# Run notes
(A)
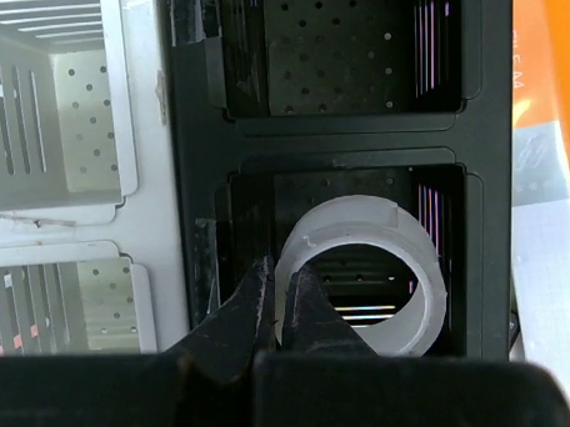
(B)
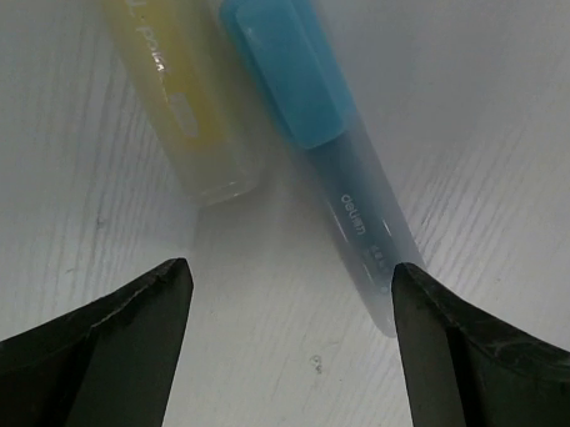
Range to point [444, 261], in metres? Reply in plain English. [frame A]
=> Somewhere near 0.177 m.
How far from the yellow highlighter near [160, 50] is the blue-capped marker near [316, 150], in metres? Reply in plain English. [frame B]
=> ~0.053 m
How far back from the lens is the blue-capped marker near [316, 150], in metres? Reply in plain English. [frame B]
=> Close to 0.153 m.
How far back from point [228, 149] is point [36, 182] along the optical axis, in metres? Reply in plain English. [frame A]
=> My estimate is 0.085 m.
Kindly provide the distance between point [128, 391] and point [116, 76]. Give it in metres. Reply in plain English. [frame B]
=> About 0.090 m, straight-line.
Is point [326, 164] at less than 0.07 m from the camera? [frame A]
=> No
